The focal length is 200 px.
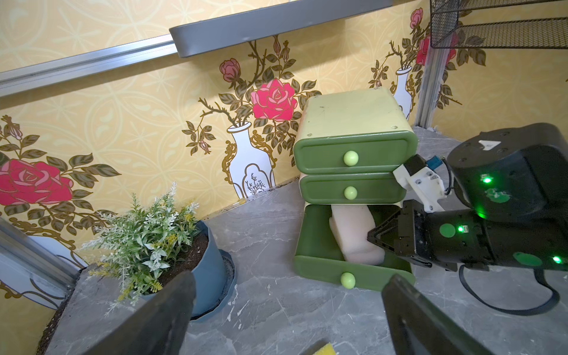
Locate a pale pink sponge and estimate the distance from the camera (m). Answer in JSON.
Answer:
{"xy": [353, 233], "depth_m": 0.357}

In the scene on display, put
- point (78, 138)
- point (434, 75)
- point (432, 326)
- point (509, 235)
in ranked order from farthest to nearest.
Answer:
point (434, 75), point (78, 138), point (509, 235), point (432, 326)

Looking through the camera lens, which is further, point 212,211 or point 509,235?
point 212,211

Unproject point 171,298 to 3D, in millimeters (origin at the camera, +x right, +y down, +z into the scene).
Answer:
(-45, 47, 78)

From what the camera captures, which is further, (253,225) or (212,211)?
(212,211)

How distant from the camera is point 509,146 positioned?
0.499ft

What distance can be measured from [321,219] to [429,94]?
0.61 metres

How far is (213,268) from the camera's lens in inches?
13.65

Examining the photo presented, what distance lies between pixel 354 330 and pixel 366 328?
1.9cm

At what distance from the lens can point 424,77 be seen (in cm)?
68.2

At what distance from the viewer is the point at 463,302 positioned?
314 millimetres

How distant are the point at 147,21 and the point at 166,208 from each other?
32.2 centimetres

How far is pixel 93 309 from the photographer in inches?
16.70

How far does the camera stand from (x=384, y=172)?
0.31 meters

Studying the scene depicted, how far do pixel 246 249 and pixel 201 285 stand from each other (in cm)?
14.9

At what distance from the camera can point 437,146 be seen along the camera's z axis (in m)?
0.62

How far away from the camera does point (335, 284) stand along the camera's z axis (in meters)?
0.37

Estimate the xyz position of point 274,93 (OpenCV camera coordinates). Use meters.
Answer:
(-0.029, -0.193, 0.522)
